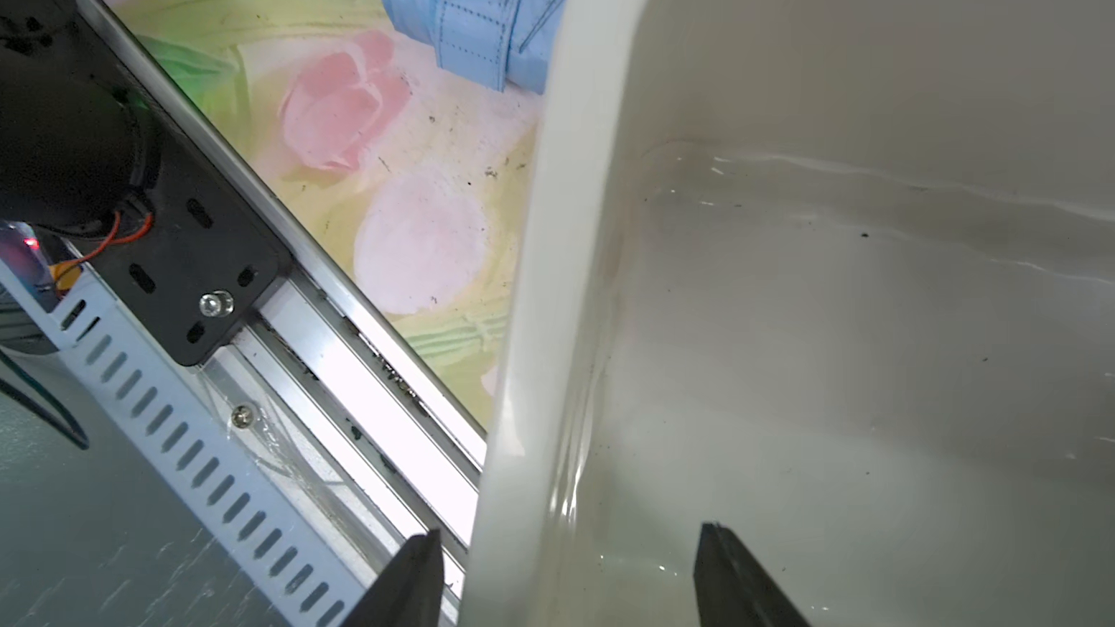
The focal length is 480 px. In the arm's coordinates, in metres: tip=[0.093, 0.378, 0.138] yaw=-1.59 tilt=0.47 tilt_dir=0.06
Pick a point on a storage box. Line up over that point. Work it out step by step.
Storage box: at (582, 159)
Spot straight below the gripper: (580, 404)
Offset right in the image ≈ 0.003 m
Offset up in the image ≈ 0.069 m
Image right, in the arm's axes = (cos(yaw), sin(yaw)) = (cos(-1.59), sin(-1.59)) = (-0.019, -1.000)
Image up, in the arm's axes = (-sin(yaw), cos(yaw)) = (1.000, -0.019)
Move = offset right × image right + offset up × image up = 0.003 × (-0.019, -1.000) + 0.069 × (1.000, -0.019) = (0.069, -0.004) m
Goal = tip + move = (0.093, 0.378) + (0.069, -0.004) = (0.162, 0.374) m
Length of the move = √(0.069² + (-0.004)²) = 0.069 m
Lined up before moving (within 0.02 m)? 0.069 ≥ 0.02, so no
